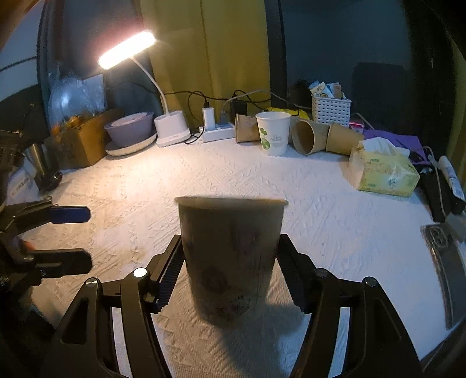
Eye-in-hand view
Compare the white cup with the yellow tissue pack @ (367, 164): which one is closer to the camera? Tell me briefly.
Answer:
That's the yellow tissue pack.
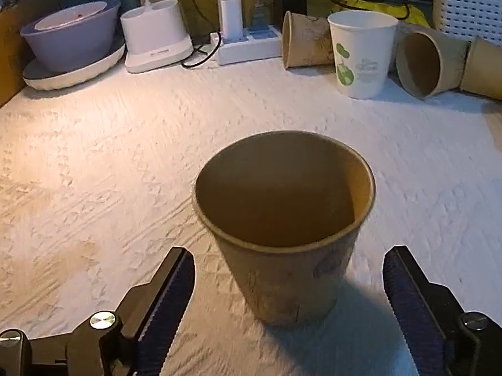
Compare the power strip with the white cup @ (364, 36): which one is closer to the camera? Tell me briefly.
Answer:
That's the white cup.
